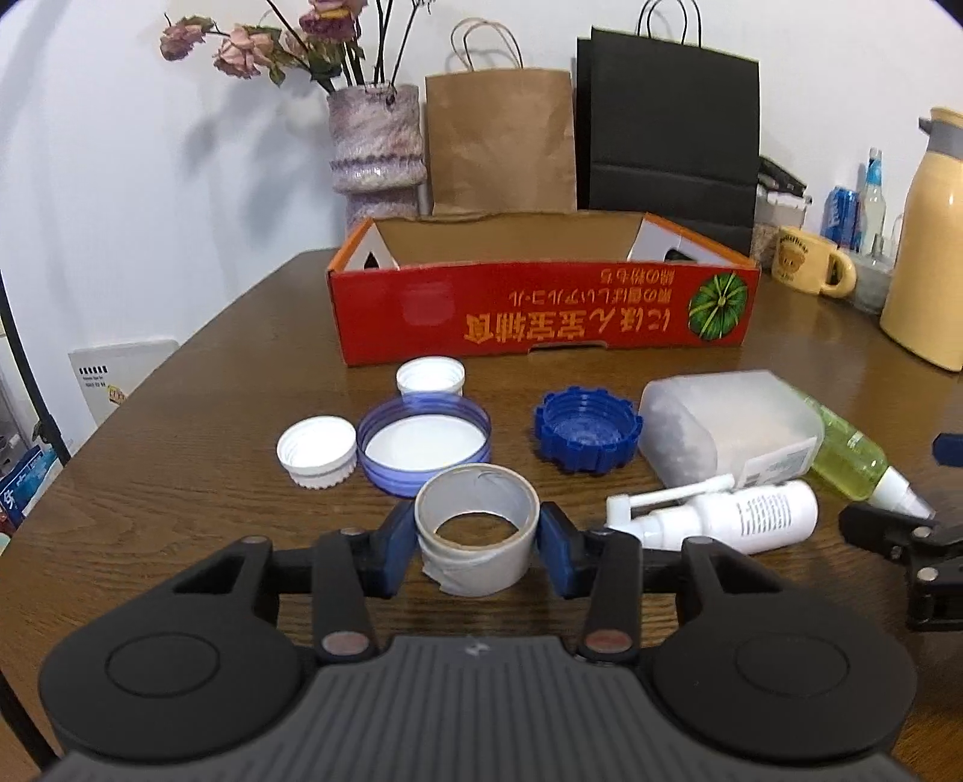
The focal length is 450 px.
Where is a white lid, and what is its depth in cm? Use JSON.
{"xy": [429, 373], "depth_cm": 26.8}
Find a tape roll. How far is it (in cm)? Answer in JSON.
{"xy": [466, 571], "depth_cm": 13.7}
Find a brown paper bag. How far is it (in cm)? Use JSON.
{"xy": [499, 129], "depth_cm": 53.4}
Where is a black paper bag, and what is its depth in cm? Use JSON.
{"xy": [670, 126], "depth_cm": 47.5}
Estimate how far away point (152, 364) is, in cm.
80.4
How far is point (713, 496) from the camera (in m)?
0.16
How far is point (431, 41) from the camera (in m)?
0.51
